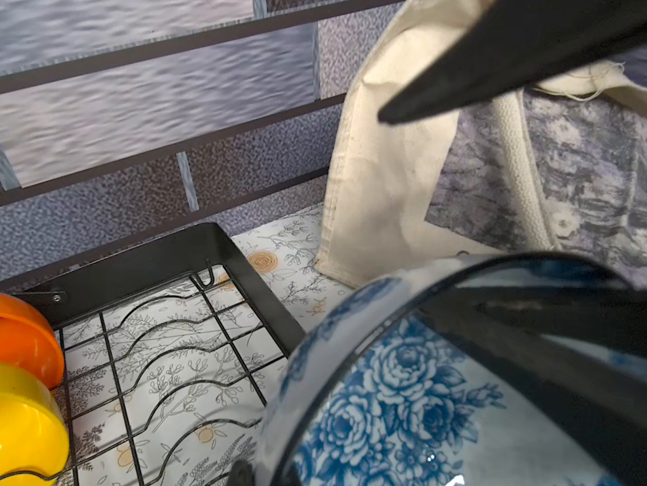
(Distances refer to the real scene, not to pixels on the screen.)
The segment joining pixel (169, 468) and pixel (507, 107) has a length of 32 centimeters.
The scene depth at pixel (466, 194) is 30 centimeters.
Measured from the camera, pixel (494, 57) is 7 centimeters away.
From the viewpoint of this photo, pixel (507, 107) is 28 centimeters away.
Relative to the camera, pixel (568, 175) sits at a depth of 31 centimeters.
